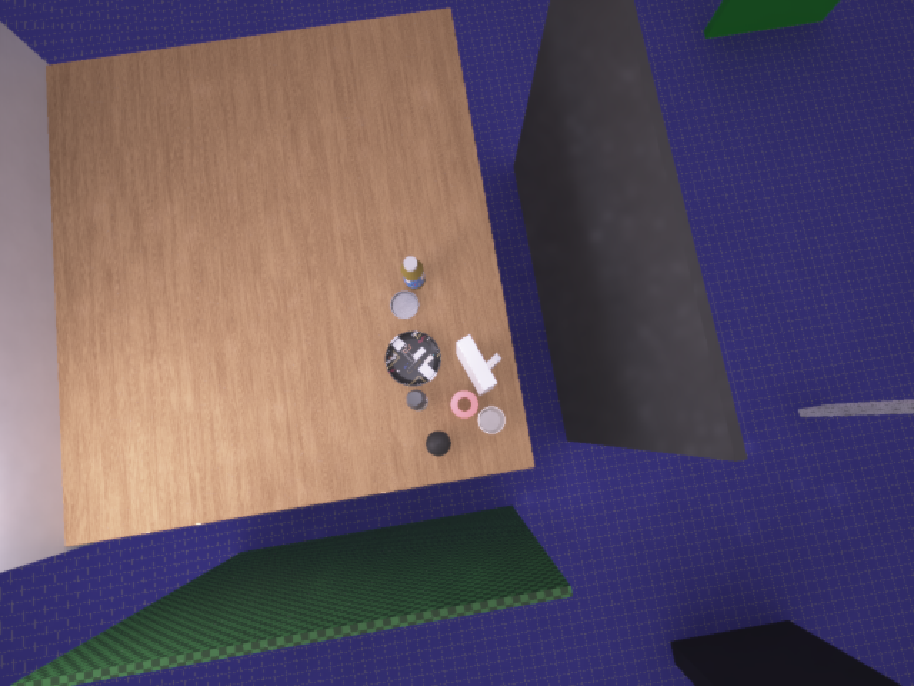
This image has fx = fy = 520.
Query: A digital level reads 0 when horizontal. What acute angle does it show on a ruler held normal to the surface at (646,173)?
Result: 0 deg
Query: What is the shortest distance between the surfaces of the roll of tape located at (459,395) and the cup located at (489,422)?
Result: 0.011 metres
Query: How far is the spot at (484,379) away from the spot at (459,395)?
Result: 0.166 metres
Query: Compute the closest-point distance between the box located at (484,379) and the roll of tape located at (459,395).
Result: 0.010 metres
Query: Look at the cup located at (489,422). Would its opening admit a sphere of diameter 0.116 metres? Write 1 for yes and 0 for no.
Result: 0
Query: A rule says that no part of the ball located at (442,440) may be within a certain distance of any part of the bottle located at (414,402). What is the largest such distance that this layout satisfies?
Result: 0.055 metres
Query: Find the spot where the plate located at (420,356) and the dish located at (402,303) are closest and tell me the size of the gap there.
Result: 0.031 metres
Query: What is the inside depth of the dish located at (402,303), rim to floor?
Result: 0.010 metres
